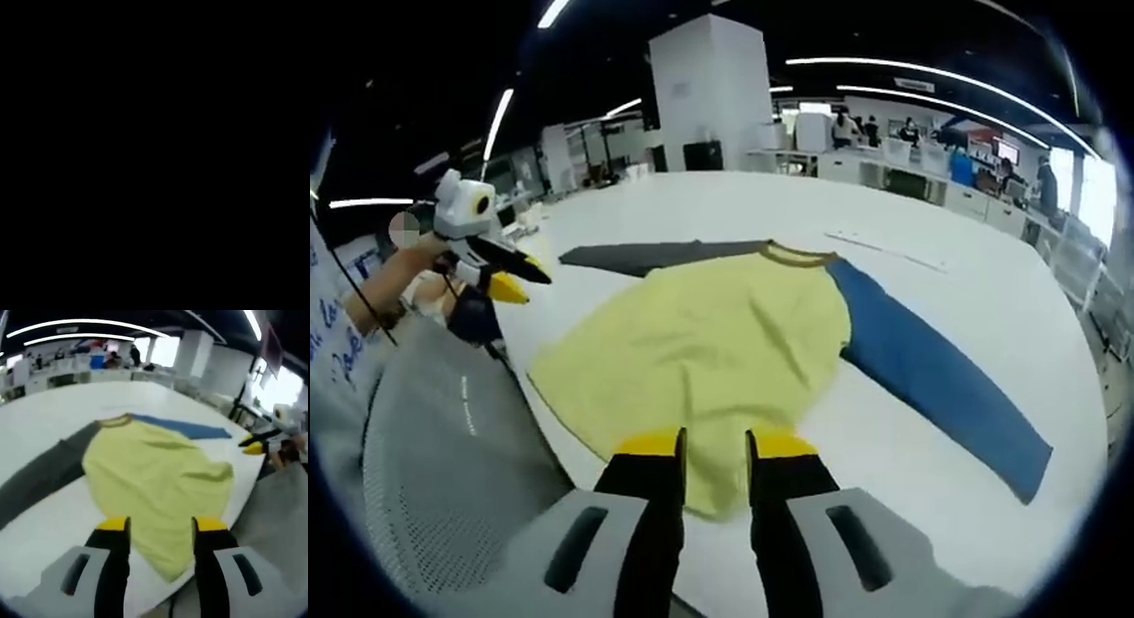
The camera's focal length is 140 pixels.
Measured from the camera, the closer of the long-sleeved shirt at [154, 476] and point [147, 366] is the long-sleeved shirt at [154, 476].
The Euclidean distance from the blue sleeve at [183, 428] to the long-sleeved shirt at [154, 476] measures 27.9 cm.
From the camera's viewpoint, the closer of the blue sleeve at [183, 428] and point [173, 415] is the blue sleeve at [183, 428].
From where the picture was taken, point [191, 353] is about 309.4 cm away.
The distance separating point [168, 460] and point [191, 353] is roughly 451.4 cm.
